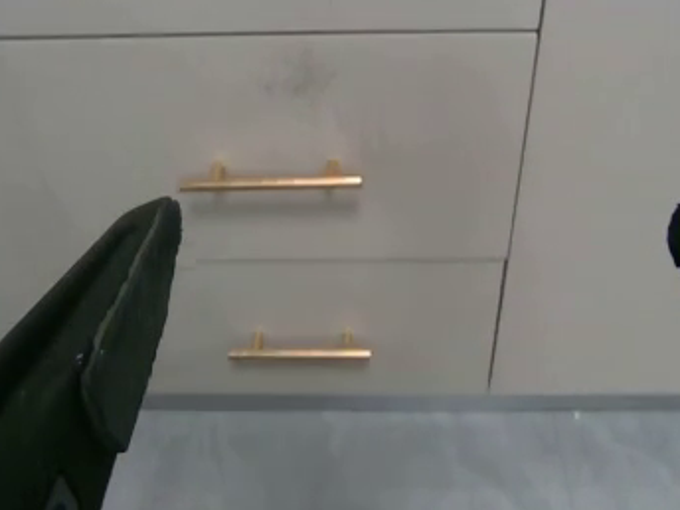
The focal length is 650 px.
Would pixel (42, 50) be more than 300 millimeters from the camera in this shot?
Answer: yep
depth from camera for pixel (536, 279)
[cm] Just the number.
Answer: 59.3
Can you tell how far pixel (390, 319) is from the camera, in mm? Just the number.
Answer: 655
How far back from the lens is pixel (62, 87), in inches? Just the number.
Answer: 19.7
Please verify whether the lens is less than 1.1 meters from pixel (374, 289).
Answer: yep
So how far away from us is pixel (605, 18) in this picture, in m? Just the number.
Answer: 0.410
